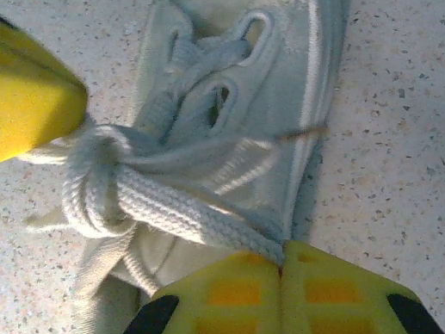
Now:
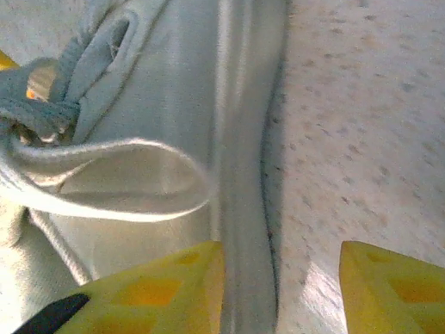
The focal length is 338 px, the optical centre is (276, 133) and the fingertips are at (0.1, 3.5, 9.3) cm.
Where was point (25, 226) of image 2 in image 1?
[104, 281]
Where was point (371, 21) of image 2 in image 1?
[407, 111]
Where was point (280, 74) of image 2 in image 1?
[321, 138]
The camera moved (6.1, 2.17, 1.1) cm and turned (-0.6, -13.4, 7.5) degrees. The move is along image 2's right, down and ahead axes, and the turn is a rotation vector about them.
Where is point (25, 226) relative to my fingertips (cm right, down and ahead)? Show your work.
Match in image 1: (104, 281)
Lens distortion: small
With the camera's turn undone = (104, 281) rotated by (0.6, 13.4, -7.5) degrees = (213, 280)
Disparity in x = 213 − 25 = 188 px
Pixels from centre = 213 − 276 = -63 px
Depth = (focal length × move right − pixels from centre × move ahead) ÷ disparity = (338 × 6.1 − (-63) × 1.1) ÷ 188 = (2061.8 − (-69.3)) ÷ 188 = 2131.1 ÷ 188 = 11.3 cm
Right of the camera = (x − centre x) × depth ÷ focal length = (25 − 276) × 11.3 ÷ 338 = -8.4 cm
Down from the camera = (y − centre y) × depth ÷ focal length = (226 − 133) × 11.3 ÷ 338 = 3.1 cm
Offset = (right, down, depth) − fingertips = (-8.4, 3.1, 11.3) − (0.1, 3.5, 9.3) = (-8.5, -0.4, 2.0) cm
If I closed now, would that point be between the fingertips? no
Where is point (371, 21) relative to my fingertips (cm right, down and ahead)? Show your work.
Match in image 1: (407, 111)
Lens distortion: small
With the camera's turn undone = (407, 111) rotated by (0.6, 13.4, -7.5) degrees = (504, 80)
Disparity in x = 504 − 371 = 133 px
Pixels from centre = 504 − 276 = 228 px
Depth = (focal length × move right − pixels from centre × move ahead) ÷ disparity = (338 × 6.1 − 228 × 1.1) ÷ 133 = (2061.8 − 250.8) ÷ 133 = 1811 ÷ 133 = 13.6 cm
Right of the camera = (x − centre x) × depth ÷ focal length = (371 − 276) × 13.6 ÷ 338 = 3.8 cm
Down from the camera = (y − centre y) × depth ÷ focal length = (21 − 133) × 13.6 ÷ 338 = -4.5 cm
Offset = (right, down, depth) − fingertips = (3.8, -4.5, 13.6) − (0.1, 3.5, 9.3) = (3.7, -8.0, 4.3) cm
If I closed now, would that point be between the fingertips? no
